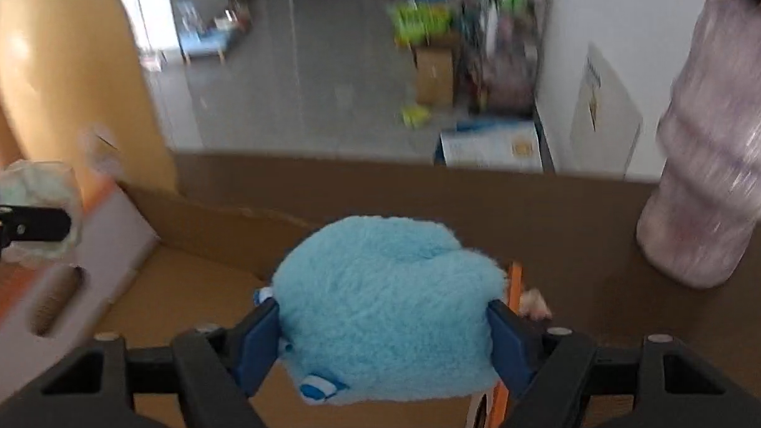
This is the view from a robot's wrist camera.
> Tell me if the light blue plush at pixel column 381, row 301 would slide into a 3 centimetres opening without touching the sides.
No.
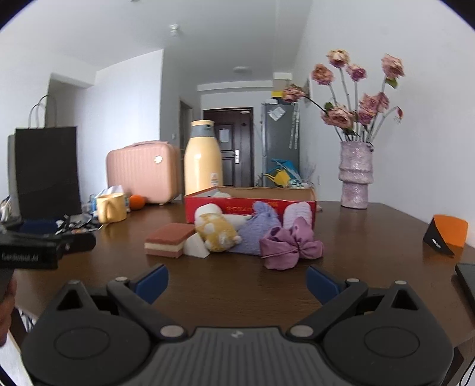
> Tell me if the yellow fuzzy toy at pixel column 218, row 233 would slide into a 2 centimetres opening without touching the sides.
No.
